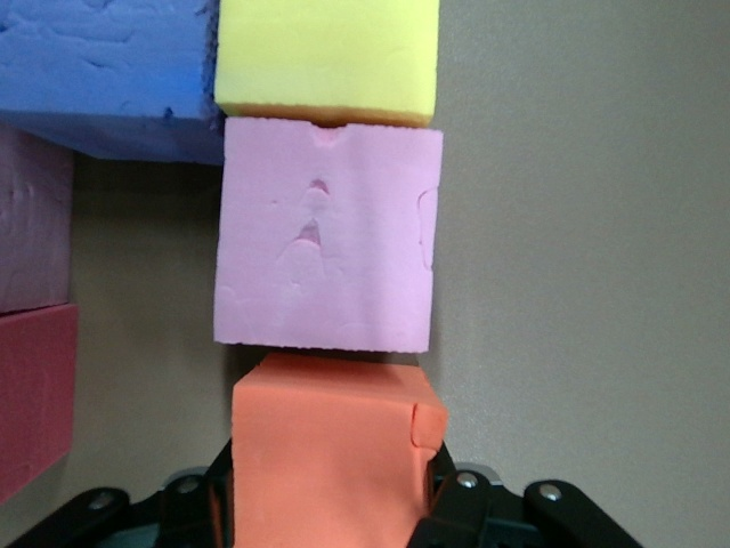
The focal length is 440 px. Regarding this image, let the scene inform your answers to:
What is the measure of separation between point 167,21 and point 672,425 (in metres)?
0.239

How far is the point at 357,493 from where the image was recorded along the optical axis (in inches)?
4.85

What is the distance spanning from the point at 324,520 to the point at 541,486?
0.196 ft

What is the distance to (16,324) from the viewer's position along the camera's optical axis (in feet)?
0.467

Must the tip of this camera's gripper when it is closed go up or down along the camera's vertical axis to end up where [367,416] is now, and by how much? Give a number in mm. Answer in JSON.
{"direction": "up", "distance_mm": 21}

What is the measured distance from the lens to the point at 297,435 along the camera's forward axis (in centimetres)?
12.2

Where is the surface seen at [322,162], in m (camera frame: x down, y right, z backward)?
(-0.031, -0.012, -0.120)

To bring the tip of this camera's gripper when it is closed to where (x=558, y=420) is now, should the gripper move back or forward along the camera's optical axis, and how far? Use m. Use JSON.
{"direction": "forward", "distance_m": 0.022}

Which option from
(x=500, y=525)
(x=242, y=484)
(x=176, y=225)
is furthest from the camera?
(x=176, y=225)

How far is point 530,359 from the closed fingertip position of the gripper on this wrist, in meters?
0.086

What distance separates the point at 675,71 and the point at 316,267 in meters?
0.178

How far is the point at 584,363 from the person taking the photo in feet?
0.610

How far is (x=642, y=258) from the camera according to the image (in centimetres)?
18.6

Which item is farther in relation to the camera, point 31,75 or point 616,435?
point 616,435

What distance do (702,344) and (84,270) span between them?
259 mm

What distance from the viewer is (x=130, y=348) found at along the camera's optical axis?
17.7 centimetres

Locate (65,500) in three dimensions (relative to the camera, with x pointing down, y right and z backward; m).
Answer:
(0.091, -0.123, -0.178)

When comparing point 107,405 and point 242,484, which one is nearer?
point 242,484

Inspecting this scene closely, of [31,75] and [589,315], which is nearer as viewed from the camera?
[31,75]

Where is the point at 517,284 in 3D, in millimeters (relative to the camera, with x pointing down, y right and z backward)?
(4, 62, -184)

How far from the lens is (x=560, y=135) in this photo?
0.183 m

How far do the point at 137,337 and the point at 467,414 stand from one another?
13.9 centimetres

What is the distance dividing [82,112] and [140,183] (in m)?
0.060

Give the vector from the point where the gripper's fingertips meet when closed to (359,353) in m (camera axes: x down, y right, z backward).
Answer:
(-0.028, 0.008, -0.016)

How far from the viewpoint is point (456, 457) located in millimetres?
185

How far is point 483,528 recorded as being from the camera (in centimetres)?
9.4

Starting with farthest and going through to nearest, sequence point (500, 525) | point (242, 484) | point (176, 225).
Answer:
point (176, 225)
point (242, 484)
point (500, 525)
